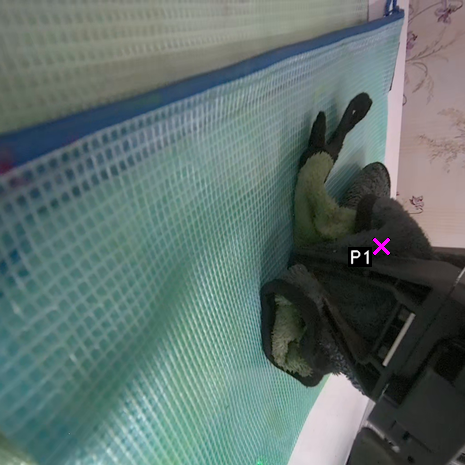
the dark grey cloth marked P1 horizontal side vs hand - Right.
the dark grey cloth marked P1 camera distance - 14.8 cm.
